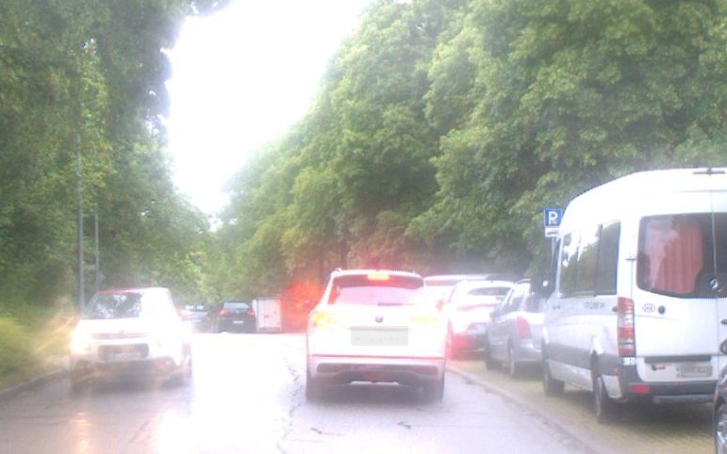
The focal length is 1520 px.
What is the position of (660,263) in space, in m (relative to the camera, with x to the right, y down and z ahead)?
(3.01, 0.35, 15.26)

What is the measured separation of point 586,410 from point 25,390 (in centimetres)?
941

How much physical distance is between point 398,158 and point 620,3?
2607 cm

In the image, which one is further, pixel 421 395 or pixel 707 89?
pixel 707 89

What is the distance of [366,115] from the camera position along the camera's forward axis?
63203 millimetres

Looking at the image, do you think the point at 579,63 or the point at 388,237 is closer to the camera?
the point at 579,63

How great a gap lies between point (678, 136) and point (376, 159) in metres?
21.6

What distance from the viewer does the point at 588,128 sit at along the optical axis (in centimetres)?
3766

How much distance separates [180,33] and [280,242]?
170 feet

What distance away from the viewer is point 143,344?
23.6 meters

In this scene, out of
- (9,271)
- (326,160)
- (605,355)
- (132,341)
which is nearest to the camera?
(605,355)

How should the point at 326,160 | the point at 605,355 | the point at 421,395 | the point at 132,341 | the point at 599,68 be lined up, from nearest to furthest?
the point at 605,355, the point at 421,395, the point at 132,341, the point at 599,68, the point at 326,160

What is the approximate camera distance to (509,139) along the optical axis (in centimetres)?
3923

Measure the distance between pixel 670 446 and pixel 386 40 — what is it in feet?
167

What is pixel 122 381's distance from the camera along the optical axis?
23.5 meters

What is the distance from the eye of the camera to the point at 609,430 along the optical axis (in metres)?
15.7

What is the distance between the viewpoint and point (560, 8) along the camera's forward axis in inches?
1526

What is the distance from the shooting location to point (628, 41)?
1453 inches

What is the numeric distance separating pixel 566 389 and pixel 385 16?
147 ft

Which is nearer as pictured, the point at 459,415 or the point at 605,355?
the point at 605,355

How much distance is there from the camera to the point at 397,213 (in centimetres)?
6337

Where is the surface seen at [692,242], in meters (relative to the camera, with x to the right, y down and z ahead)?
(3.33, 0.15, 15.26)

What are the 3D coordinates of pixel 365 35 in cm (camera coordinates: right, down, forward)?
(12, -776, 6503)
